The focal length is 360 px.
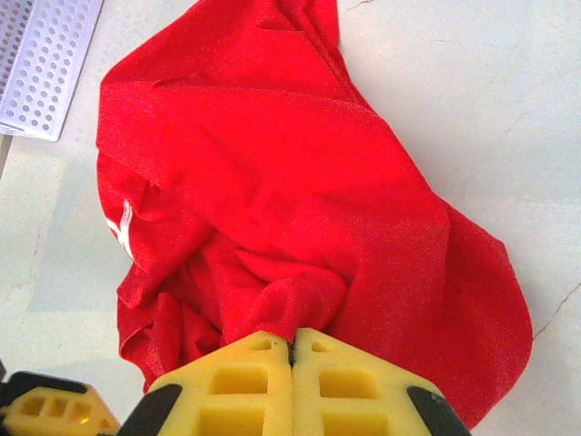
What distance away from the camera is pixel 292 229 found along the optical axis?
199 millimetres

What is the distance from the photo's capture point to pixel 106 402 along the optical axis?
36.2 centimetres

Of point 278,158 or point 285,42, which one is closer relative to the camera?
point 278,158

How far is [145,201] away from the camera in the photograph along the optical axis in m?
0.26

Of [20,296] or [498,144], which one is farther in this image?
[20,296]

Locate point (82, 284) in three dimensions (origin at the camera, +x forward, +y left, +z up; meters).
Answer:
(0.427, 0.250, -0.080)

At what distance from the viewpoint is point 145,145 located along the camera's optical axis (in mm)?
248

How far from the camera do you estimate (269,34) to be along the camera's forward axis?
0.930ft

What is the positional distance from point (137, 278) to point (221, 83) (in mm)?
160

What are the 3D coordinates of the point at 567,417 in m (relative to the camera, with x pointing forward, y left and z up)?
(0.179, -0.141, -0.100)

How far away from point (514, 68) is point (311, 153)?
0.467ft

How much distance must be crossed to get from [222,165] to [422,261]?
133mm

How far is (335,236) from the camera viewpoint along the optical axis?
17.2cm

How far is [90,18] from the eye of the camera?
1.763 ft

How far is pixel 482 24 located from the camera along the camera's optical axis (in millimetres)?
240

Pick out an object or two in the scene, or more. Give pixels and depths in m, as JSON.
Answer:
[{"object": "t-shirt", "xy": [300, 182], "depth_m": 0.211}]

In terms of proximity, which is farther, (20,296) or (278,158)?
(20,296)

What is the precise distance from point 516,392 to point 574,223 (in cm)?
9.7
